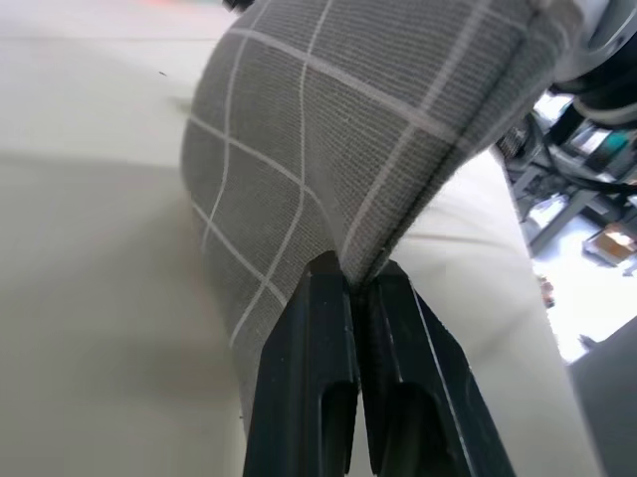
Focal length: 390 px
**Question:** What depth does the camera see the grey plaid fabric pouch at x=348, y=149 at? [centimetres]
**Answer:** 8.1

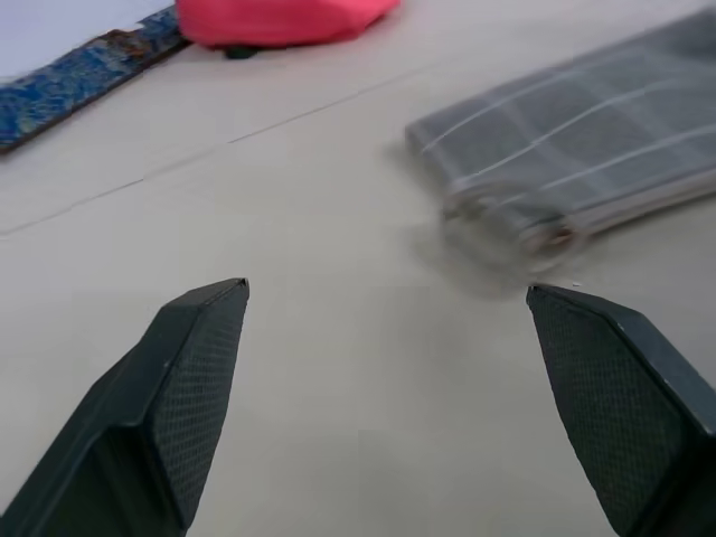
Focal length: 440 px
**Question:** What depth does the camera see the spot at x=580, y=337 at? [centimetres]
**Answer:** 7.9

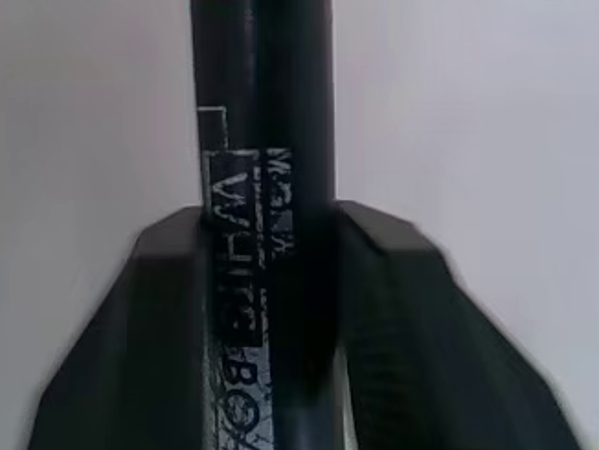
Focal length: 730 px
**Question:** What depth does the camera see the marker at x=259, y=133 at? [centimetres]
**Answer:** 8.6

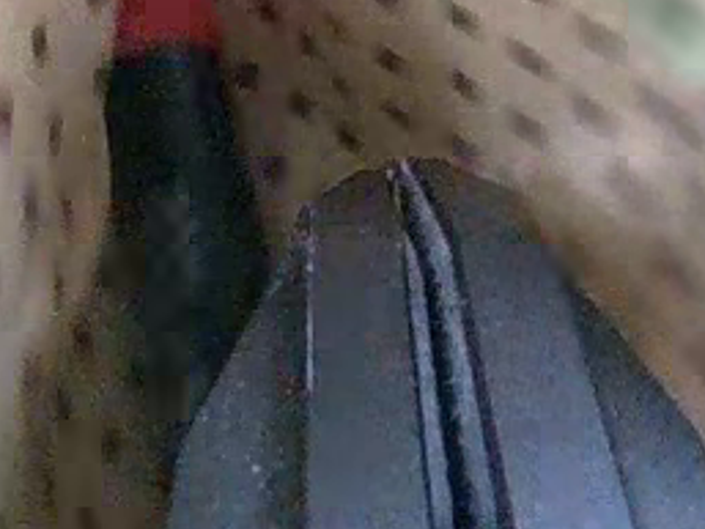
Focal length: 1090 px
**Question:** What depth does the camera see the spot at x=651, y=174 at? [centimetres]
**Answer:** 8.3

